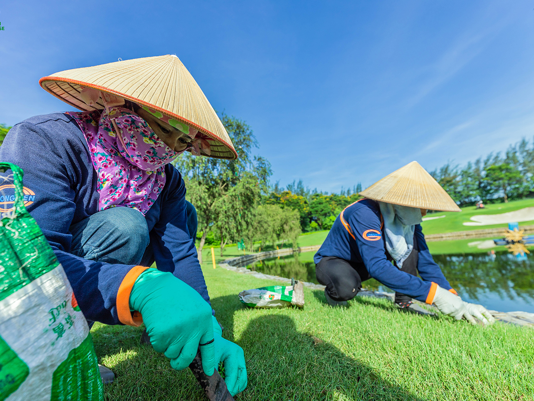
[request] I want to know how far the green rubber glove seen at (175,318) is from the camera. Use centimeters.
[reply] 44.6cm
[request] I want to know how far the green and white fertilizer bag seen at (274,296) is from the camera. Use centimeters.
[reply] 132.8cm
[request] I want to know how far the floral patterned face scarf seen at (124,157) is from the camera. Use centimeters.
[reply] 69.5cm
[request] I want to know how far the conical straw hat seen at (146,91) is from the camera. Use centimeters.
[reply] 58.1cm
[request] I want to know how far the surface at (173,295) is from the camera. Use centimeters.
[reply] 45.6cm
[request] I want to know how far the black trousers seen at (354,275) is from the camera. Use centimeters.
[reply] 131.5cm
